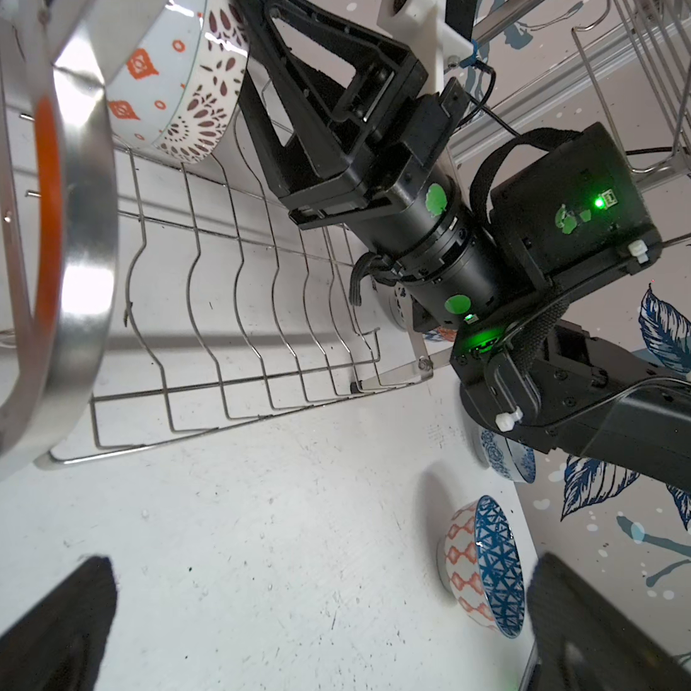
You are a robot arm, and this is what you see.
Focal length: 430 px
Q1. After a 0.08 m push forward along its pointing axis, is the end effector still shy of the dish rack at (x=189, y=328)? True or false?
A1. True.

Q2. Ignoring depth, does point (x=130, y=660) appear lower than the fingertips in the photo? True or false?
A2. True.

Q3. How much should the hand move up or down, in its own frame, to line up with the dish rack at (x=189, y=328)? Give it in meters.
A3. You'd move 0.038 m down.

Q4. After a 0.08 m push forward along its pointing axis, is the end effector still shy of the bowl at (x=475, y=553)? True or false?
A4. True.

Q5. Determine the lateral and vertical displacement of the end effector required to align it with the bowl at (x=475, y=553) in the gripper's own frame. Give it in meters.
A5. You'd move 0.145 m to the right and 0.256 m down.

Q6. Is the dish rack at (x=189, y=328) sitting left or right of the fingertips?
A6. Pretty sure it's left.

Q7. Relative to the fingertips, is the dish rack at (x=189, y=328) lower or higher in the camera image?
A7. In the camera image, the dish rack at (x=189, y=328) appears higher than the fingertips.

